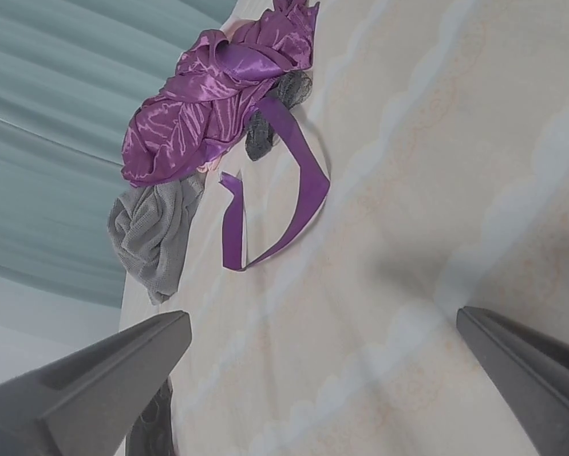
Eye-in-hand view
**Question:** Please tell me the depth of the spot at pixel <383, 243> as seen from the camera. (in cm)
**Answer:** 12.6

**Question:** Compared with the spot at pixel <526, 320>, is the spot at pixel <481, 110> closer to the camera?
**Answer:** No

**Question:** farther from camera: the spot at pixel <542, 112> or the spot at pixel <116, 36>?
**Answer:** spot at pixel <116, 36>

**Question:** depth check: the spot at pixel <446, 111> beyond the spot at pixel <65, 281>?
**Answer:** No

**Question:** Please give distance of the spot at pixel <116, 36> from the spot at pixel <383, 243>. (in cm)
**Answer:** 160.4

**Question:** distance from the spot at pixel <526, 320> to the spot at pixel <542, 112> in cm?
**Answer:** 6.7

